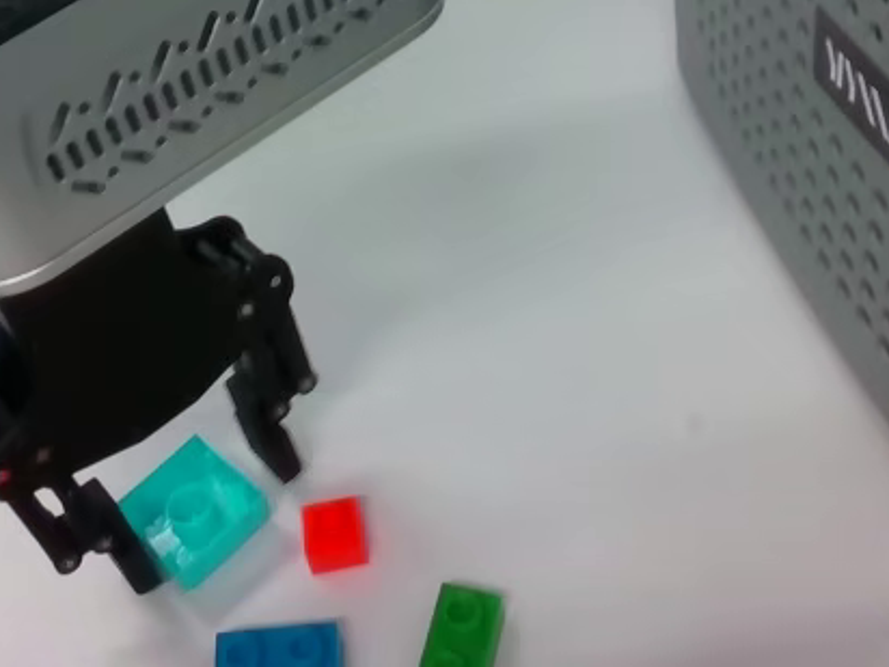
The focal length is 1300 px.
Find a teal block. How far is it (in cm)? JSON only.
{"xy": [195, 510], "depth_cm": 35.7}
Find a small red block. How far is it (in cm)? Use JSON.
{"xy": [335, 527], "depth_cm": 34.7}
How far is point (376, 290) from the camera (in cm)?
41.1
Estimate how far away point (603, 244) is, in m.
0.405
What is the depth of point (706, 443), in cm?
34.8
